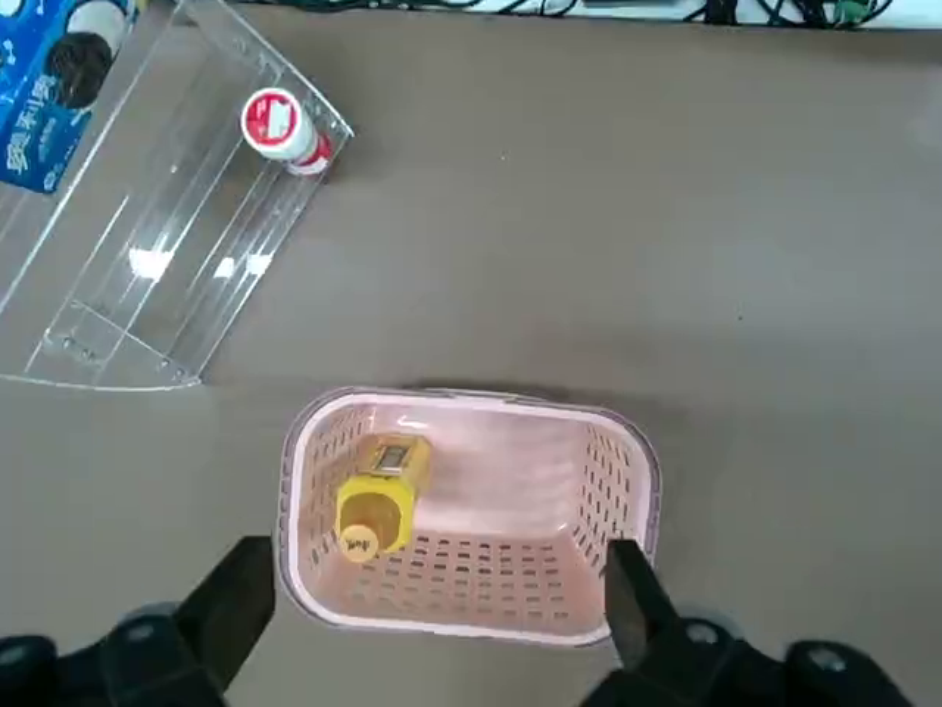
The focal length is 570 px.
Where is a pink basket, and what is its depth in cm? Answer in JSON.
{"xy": [537, 482], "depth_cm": 61.6}
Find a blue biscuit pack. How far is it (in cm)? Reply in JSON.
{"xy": [61, 44], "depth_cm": 34.9}
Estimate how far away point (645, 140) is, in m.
0.59
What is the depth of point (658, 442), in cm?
62.1
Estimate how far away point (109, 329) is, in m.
0.61
